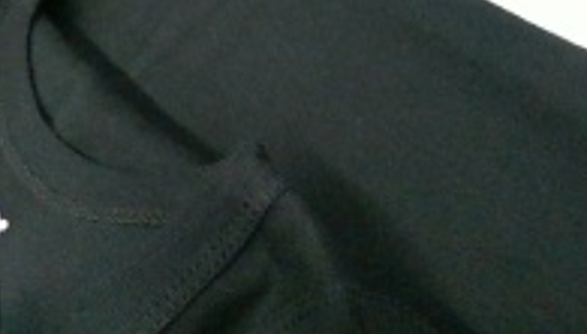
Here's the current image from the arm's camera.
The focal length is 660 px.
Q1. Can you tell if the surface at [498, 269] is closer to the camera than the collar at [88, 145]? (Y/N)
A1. Y

